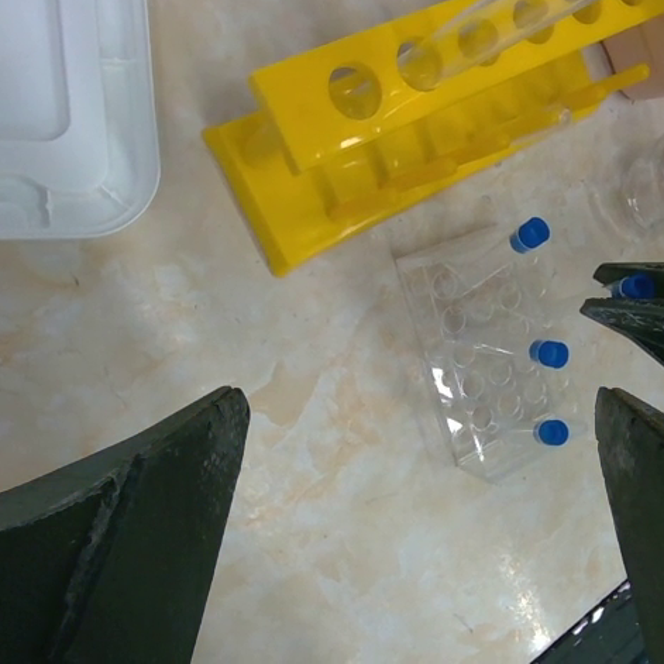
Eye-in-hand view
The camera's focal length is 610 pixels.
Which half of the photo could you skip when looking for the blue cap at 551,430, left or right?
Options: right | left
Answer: left
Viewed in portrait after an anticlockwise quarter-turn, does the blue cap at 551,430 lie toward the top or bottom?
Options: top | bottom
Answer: top
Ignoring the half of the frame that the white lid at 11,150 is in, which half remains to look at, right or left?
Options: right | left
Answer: right
